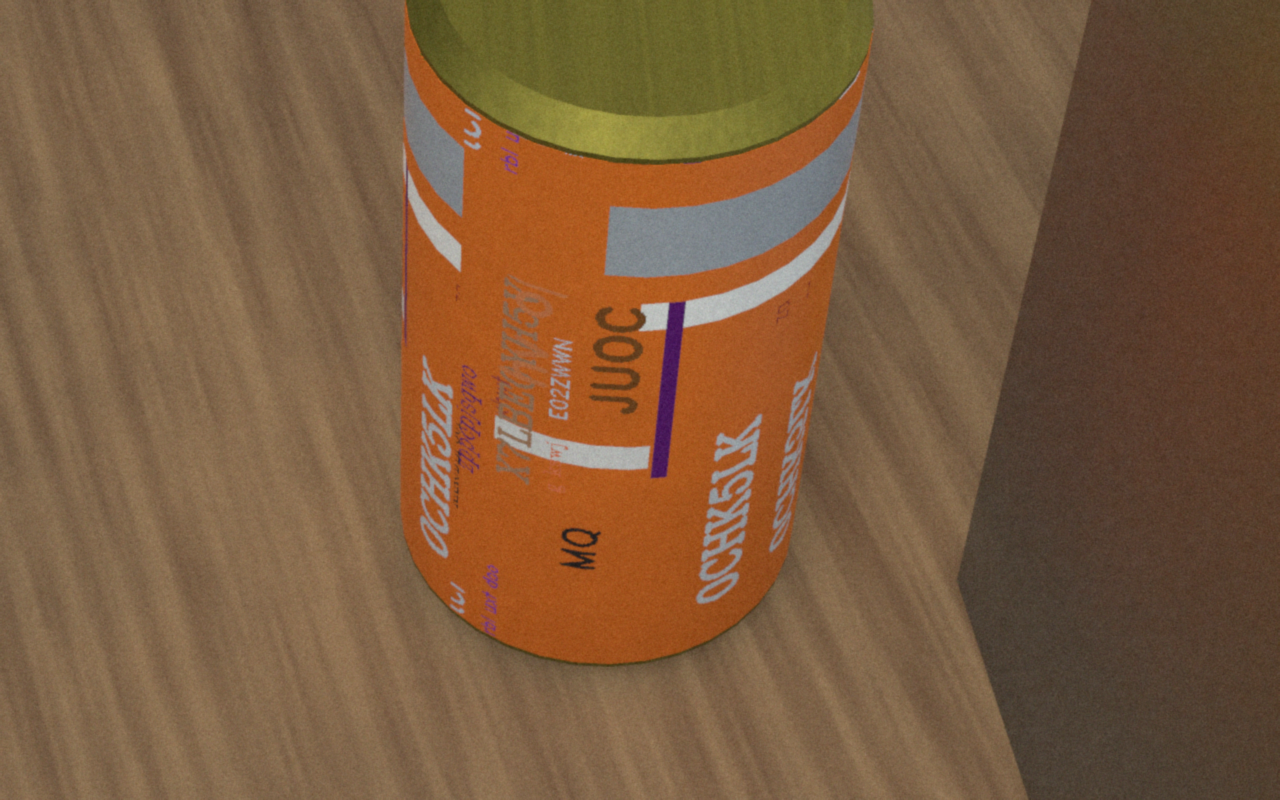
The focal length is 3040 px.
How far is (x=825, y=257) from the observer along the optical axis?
1.461ft

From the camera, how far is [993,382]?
21.37 inches

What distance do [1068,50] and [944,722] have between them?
0.552ft

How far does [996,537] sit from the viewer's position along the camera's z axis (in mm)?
486

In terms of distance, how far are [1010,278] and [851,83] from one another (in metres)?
0.148

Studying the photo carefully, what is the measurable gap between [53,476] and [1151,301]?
0.203m

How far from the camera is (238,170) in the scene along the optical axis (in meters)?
0.566

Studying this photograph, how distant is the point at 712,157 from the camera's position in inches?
16.03

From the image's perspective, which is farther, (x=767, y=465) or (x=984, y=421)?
(x=984, y=421)

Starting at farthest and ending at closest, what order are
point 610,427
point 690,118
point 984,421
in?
point 984,421 → point 610,427 → point 690,118

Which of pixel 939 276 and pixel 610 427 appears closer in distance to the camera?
pixel 610 427

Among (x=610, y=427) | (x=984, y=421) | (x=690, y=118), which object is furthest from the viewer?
(x=984, y=421)

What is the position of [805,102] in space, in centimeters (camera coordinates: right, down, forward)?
(2.2, -4.0, 41.2)

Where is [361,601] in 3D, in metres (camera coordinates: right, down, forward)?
(-0.046, 0.033, 0.501)

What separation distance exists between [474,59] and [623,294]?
40 mm

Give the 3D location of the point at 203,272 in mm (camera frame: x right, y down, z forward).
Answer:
(-79, -23, 548)

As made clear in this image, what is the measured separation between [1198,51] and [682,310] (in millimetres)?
87

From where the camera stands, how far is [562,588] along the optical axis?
1.562 ft

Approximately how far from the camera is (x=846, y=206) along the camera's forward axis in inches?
22.44

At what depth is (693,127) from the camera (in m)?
0.406

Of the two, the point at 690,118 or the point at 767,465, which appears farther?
the point at 767,465

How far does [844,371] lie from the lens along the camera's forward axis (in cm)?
54.2

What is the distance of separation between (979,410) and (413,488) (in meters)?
0.110
